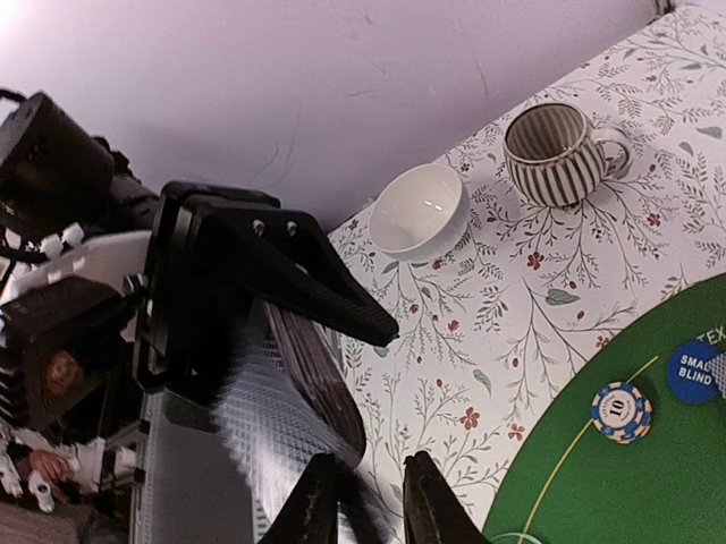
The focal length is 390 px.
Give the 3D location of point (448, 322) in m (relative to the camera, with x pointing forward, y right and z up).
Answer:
(0.385, 0.084, -0.053)

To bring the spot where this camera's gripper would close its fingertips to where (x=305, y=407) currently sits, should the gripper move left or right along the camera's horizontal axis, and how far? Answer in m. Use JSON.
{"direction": "left", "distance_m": 0.017}

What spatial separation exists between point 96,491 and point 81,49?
0.967 metres

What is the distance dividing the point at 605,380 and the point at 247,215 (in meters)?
0.282

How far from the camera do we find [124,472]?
66.9 cm

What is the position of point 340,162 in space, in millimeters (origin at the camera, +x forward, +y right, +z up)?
(584, -38, 166)

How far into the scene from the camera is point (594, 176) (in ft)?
1.018

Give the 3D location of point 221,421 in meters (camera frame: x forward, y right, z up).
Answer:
(0.135, -0.055, -0.058)

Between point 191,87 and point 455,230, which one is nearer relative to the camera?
point 455,230

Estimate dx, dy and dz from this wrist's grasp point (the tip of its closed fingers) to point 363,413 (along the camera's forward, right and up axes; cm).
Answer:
(30.2, -0.3, -10.1)

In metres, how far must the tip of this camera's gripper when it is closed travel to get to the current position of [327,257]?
0.089

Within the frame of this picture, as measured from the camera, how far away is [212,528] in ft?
1.435

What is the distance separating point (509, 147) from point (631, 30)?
1.297 feet

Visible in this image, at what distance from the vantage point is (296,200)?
62.3 centimetres

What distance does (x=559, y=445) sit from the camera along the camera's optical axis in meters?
0.255

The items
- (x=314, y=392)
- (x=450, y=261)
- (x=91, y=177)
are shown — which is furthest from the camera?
(x=450, y=261)

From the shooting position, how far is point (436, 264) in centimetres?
43.3

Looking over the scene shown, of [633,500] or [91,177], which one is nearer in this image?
[91,177]

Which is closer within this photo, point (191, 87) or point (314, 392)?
point (314, 392)

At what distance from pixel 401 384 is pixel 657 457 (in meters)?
0.253

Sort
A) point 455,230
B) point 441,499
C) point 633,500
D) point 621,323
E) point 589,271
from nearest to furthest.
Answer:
point 441,499 < point 633,500 < point 621,323 < point 589,271 < point 455,230

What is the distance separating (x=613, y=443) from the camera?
22.8cm

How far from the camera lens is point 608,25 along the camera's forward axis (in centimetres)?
43.2

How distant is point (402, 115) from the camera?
21.12 inches

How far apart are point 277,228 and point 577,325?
268 millimetres

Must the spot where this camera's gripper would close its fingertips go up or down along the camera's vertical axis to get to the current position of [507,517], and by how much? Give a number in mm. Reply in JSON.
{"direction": "down", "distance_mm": 143}

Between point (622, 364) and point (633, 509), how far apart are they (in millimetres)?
114
